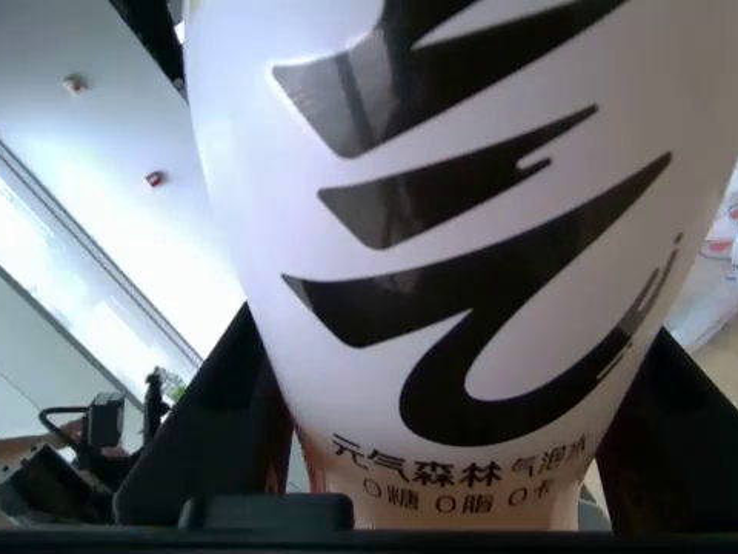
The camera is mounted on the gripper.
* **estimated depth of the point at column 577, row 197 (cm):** 5
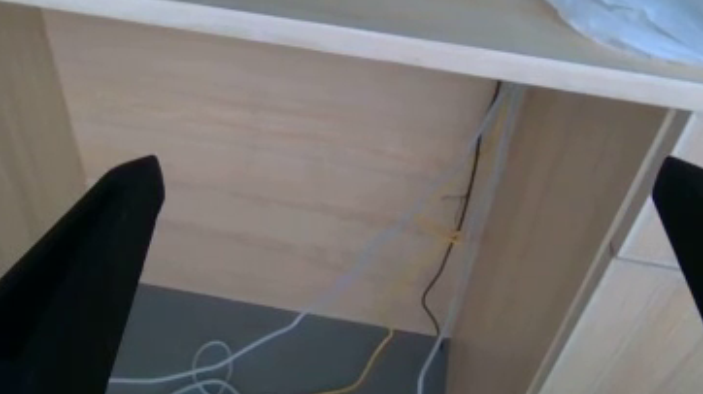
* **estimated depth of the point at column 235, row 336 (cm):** 133
